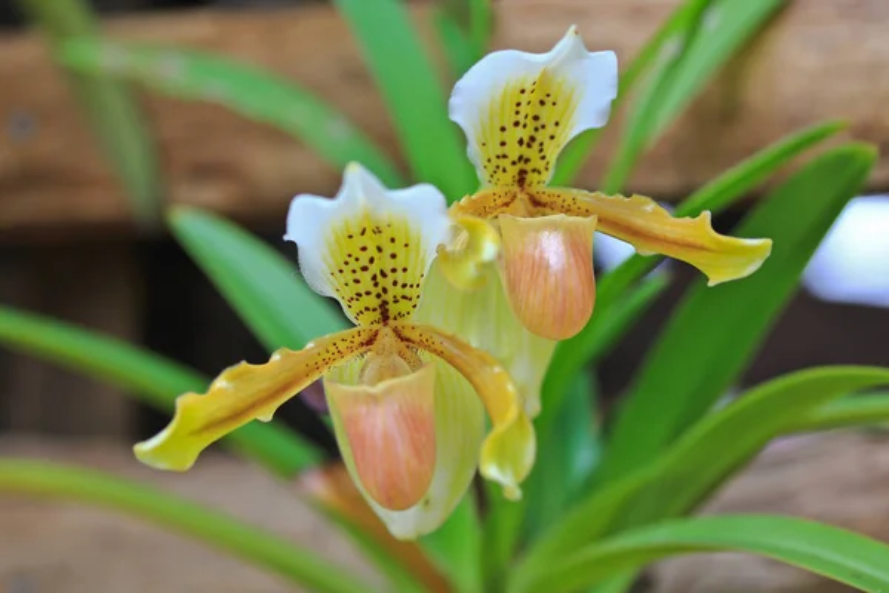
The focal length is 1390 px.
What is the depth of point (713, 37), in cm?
37.2
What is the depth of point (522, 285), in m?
0.253
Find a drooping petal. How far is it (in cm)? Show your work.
Pixel: (246, 399)
Opposite edges: (140, 458), (368, 328)
Apparent span = sqrt((368 - 140)^2 + (458 - 328)^2) = 262 px
Real span: about 4.8 cm
Depth = focal length * real span / apparent span = 1390 * 4.8 / 262 = 25.5 cm
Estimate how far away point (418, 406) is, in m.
0.250
